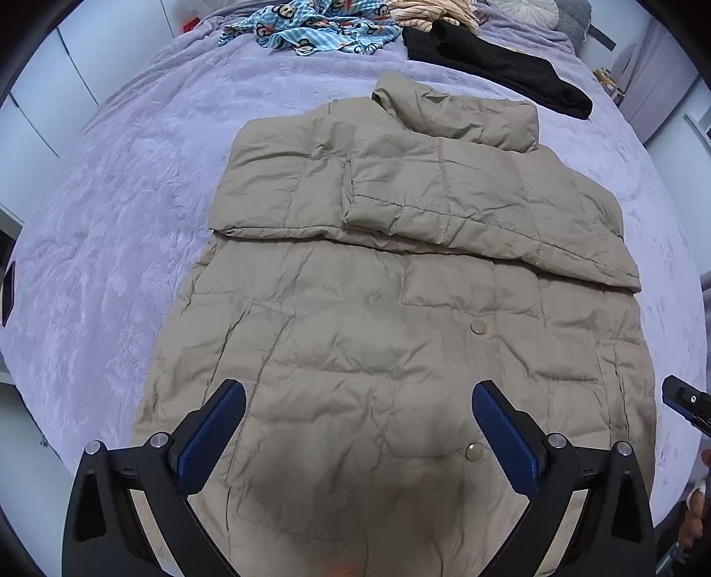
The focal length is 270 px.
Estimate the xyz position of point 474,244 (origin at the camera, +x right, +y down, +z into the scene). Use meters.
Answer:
(0.104, -0.053, 0.227)

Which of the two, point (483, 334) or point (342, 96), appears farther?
point (342, 96)

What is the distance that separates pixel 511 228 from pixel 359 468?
0.780ft

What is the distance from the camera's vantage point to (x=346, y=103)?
277 mm

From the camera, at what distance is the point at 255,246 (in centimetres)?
23.0

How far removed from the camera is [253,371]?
0.186 meters

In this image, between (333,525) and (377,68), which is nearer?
(333,525)

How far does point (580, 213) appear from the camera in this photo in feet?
0.741

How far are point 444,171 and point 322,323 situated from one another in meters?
0.187

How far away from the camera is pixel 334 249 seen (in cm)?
23.1

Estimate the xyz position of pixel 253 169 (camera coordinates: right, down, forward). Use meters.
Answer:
(-0.104, -0.134, 0.237)

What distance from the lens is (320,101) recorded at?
32.5cm

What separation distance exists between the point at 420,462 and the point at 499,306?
0.145 m

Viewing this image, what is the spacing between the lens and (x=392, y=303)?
0.697ft

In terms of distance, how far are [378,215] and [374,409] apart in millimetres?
151

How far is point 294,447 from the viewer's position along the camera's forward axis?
6.63 inches

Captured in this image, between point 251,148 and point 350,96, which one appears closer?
point 251,148
